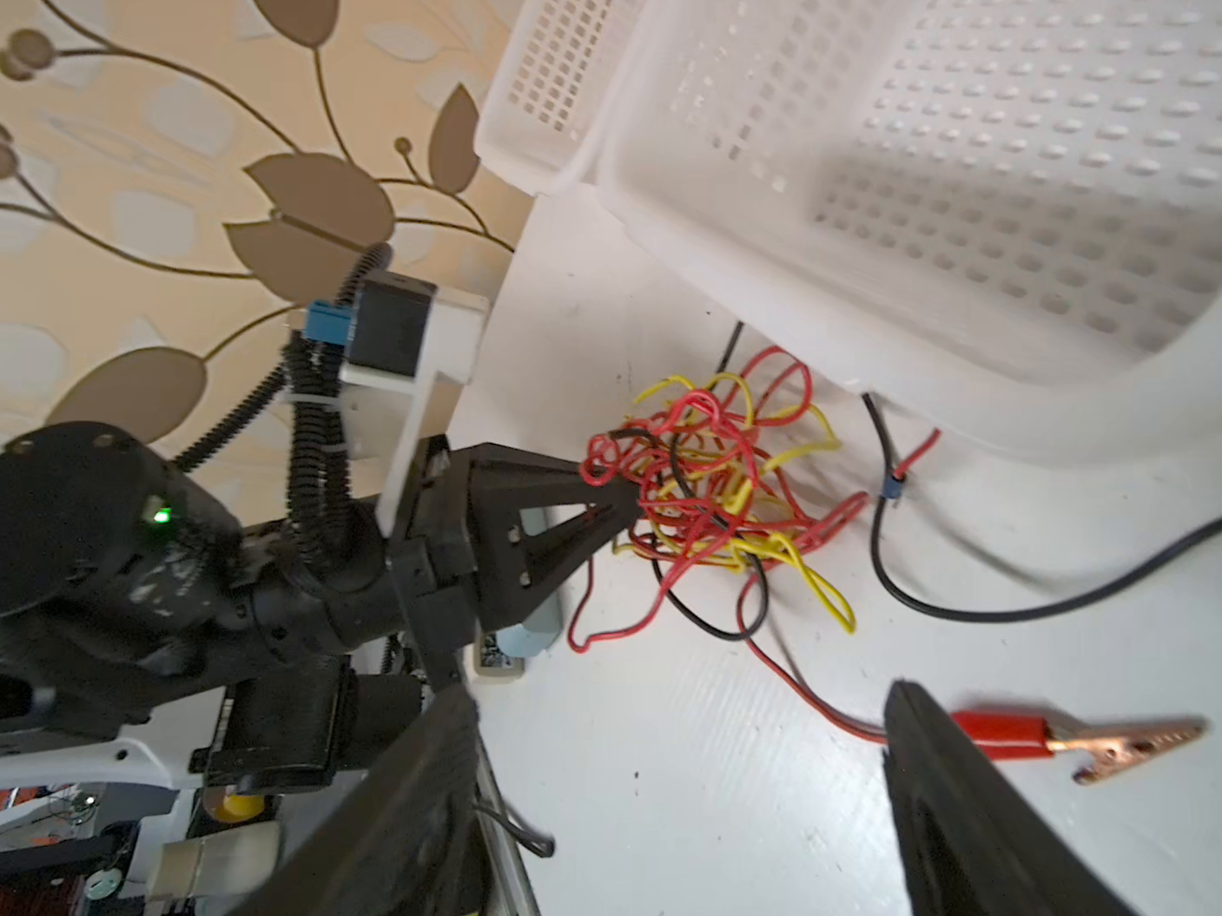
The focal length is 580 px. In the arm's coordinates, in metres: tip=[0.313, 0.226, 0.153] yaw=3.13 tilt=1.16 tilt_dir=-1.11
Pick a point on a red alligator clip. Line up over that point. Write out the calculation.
Red alligator clip: pixel (1091, 741)
Spot straight below the gripper: (1008, 715)
Error right in the picture ≈ 0.020 m
Error up in the picture ≈ -0.007 m
Picture right, in the arm's axes = (cos(yaw), sin(yaw)) = (cos(3.13), sin(3.13)) = (-1.000, 0.012)
Picture up, in the arm's axes = (-sin(yaw), cos(yaw)) = (-0.012, -1.000)
Move = error right * picture right + error up * picture up = 0.020 * (-1.000, 0.012) + (-0.007) * (-0.012, -1.000) = (-0.020, 0.007) m
Target = tip + move = (0.313, 0.226) + (-0.020, 0.007) = (0.293, 0.233) m
Distance to move = sqrt((-0.020)^2 + 0.007^2) = 0.021 m
Lined up to begin with (within 0.02 m)? 0.021 >= 0.02, so no
